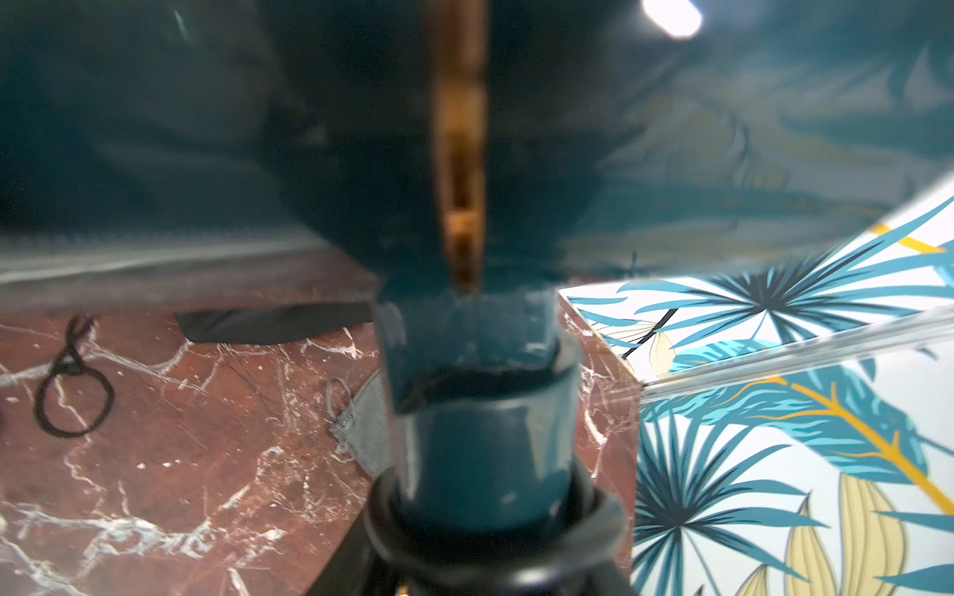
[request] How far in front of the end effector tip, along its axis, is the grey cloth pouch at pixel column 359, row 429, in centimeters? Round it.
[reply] 19 centimeters
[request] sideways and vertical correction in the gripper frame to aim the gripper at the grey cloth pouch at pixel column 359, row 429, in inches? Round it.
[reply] 5 inches left, 7 inches down
